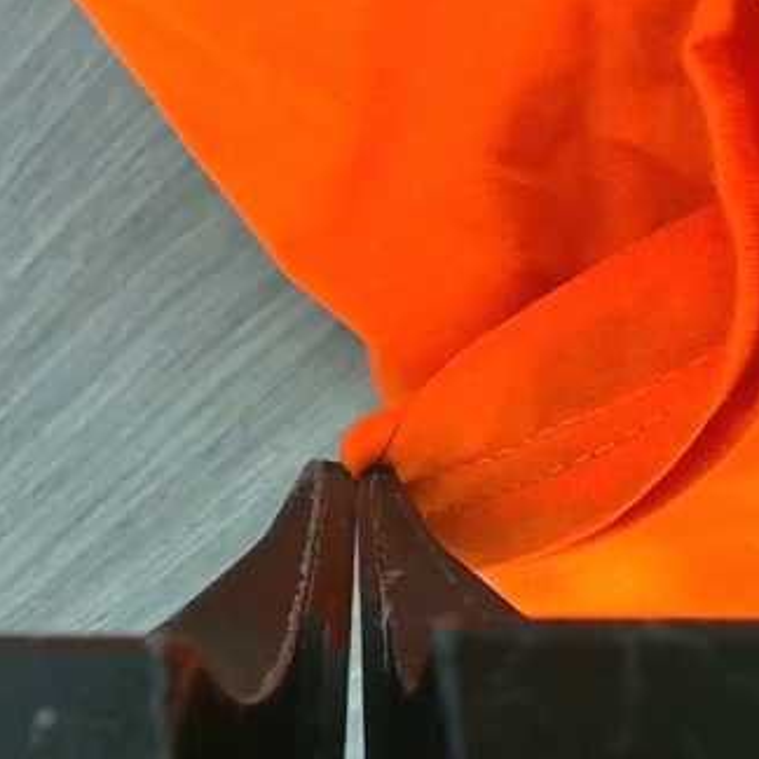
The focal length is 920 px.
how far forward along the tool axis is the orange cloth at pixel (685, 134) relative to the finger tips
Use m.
0.037
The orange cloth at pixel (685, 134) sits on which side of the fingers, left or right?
right
